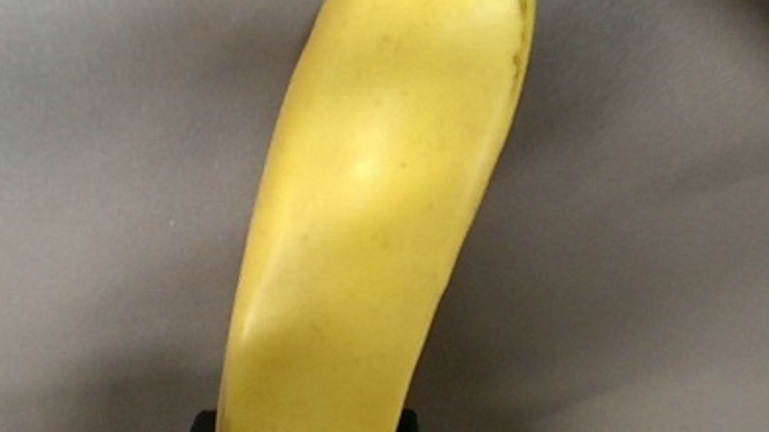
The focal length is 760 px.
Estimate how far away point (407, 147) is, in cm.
11.1
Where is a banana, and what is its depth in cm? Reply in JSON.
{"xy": [407, 81], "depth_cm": 10.9}
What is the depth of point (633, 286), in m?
0.159
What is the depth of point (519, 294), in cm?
15.8
